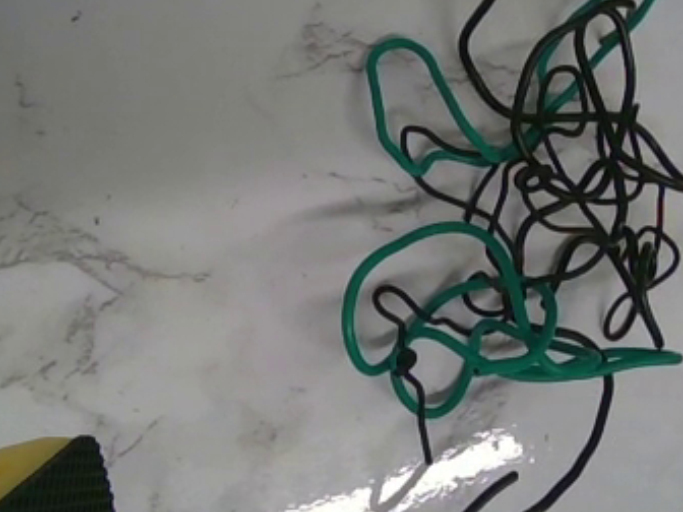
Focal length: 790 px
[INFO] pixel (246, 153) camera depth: 20.3cm
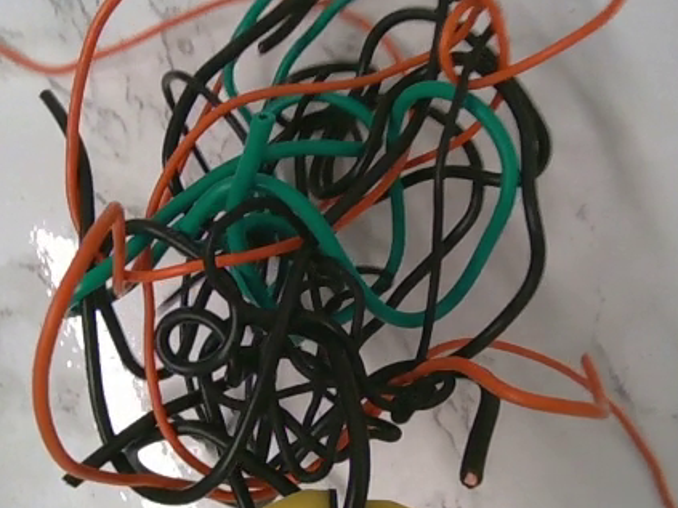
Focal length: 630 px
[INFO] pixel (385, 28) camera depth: 16.1cm
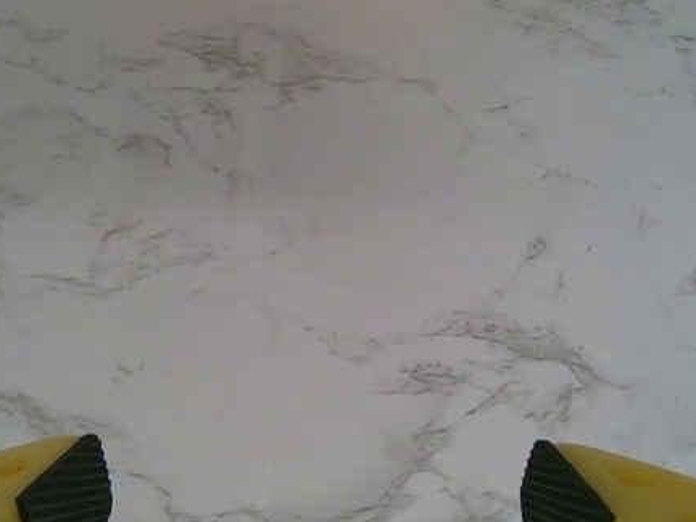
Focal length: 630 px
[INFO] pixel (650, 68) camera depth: 32.9cm
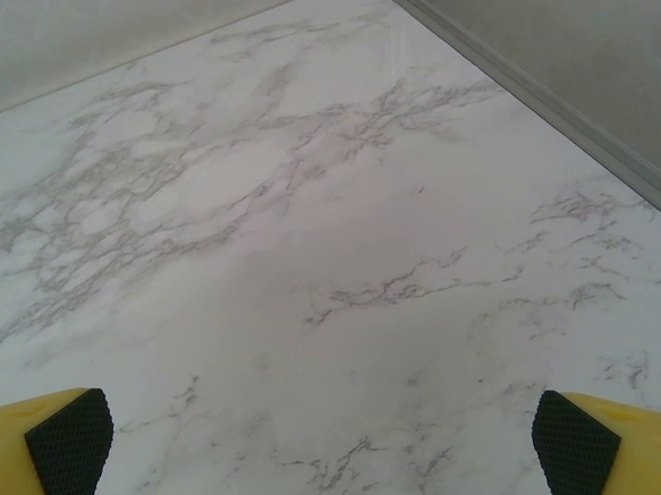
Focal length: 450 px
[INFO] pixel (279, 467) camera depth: 20.1cm
